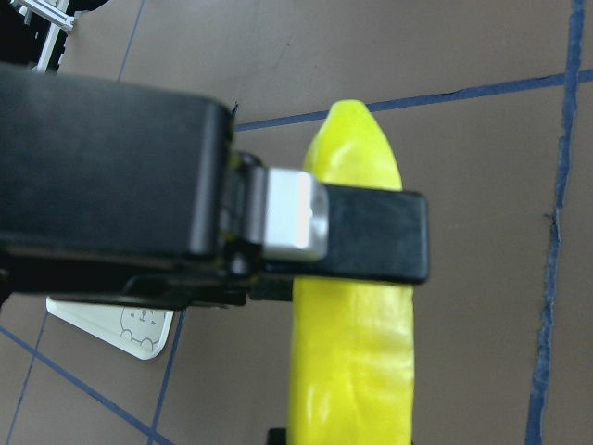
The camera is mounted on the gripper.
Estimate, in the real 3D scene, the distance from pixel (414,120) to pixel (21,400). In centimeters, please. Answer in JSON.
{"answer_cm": 80.8}
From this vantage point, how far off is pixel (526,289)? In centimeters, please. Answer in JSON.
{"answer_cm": 30.4}
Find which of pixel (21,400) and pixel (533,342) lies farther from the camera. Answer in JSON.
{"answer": "pixel (21,400)"}
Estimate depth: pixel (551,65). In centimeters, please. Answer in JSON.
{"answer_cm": 33.5}
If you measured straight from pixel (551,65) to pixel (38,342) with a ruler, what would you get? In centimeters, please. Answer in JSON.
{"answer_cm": 87.2}
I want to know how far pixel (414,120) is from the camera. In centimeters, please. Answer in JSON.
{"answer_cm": 40.1}
